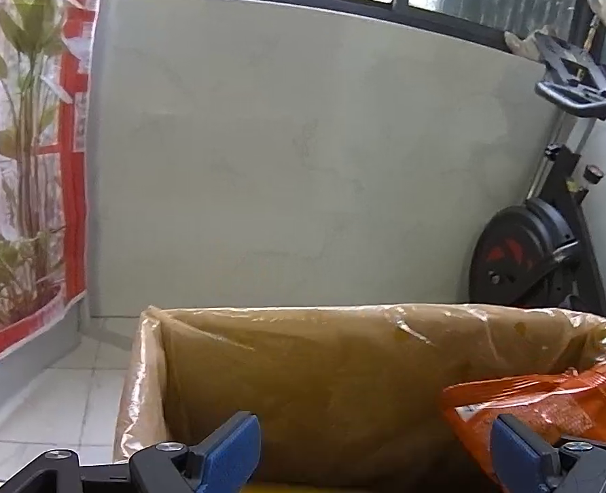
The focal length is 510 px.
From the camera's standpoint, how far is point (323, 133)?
4.785ft

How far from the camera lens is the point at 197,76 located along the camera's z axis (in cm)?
133.6

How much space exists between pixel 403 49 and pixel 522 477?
147.2cm

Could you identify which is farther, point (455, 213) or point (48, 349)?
point (455, 213)

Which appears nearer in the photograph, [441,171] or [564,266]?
[564,266]

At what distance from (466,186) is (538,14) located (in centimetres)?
73.0

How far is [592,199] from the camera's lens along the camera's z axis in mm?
1404

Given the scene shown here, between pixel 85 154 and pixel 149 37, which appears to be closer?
pixel 85 154

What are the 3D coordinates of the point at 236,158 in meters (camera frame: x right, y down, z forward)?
(-0.193, -0.252, 1.441)

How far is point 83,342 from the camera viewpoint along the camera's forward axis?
1373 millimetres

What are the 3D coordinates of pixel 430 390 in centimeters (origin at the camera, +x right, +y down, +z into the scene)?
(7.1, 8.2, 27.4)

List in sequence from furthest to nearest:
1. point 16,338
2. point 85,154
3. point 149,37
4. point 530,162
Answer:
point 530,162 > point 149,37 > point 85,154 > point 16,338

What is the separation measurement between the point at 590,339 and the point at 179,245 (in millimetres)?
1335

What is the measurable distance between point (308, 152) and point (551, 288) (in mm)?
780

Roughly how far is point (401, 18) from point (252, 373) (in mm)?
1473

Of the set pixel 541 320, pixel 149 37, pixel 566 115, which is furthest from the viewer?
pixel 566 115

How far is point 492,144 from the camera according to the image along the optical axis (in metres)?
1.55

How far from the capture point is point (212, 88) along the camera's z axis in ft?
4.45

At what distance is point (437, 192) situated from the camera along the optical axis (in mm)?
1586

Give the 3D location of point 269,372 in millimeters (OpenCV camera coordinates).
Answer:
(-18, 64, 255)

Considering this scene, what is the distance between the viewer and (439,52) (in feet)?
4.67

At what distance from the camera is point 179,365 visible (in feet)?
0.79
